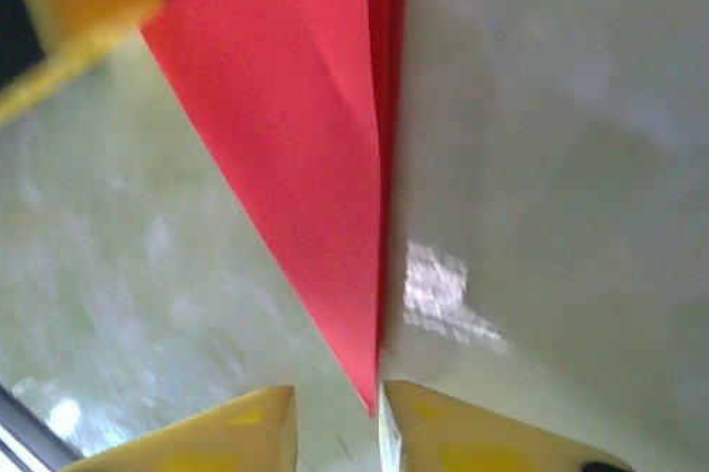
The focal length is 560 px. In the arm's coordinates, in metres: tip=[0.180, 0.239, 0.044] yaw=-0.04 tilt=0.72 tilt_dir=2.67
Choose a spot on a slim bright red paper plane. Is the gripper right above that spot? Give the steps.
Slim bright red paper plane: at (270, 43)
Spot straight below the gripper: (428, 345)
Offset right in the image ≈ -0.038 m
Offset up in the image ≈ 0.065 m
Image right, in the arm's axes = (cos(yaw), sin(yaw)) = (cos(-0.04), sin(-0.04)) = (0.999, -0.040)
Image up, in the arm's axes = (-sin(yaw), cos(yaw)) = (0.040, 0.999)
Move = offset right * image right + offset up * image up = -0.038 * (0.999, -0.040) + 0.065 * (0.040, 0.999) = (-0.035, 0.066) m
Target = tip + move = (0.180, 0.239) + (-0.035, 0.066) = (0.145, 0.305) m
Length of the move = sqrt((-0.035)^2 + 0.066^2) = 0.075 m
Lined up (within 0.02 m)? 0.075 >= 0.02, so no
